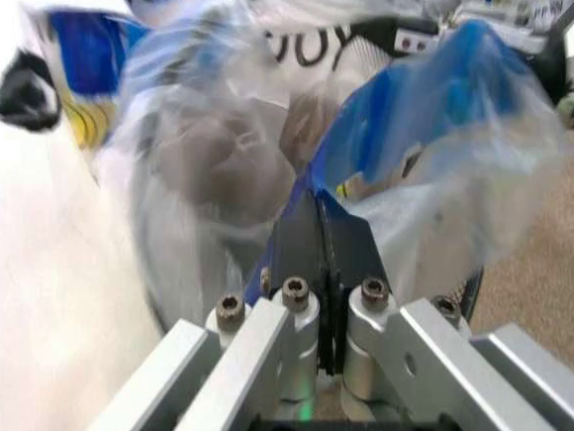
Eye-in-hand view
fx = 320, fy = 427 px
Prompt: closer one? pixel (11, 80) / pixel (35, 396)
Response: Pixel (11, 80)

Prompt: Is pixel (8, 269) less than 19 cm away from where the picture was taken? (Y/N)
Response: N

Prompt: please estimate depth for pixel (303, 53)
Response: 22.2 cm

Prompt: What's the distance to pixel (556, 43) from the camera position?
Response: 18.1 cm

Prompt: So how far away from us is pixel (41, 324) in this picture?
Response: 41.0 cm

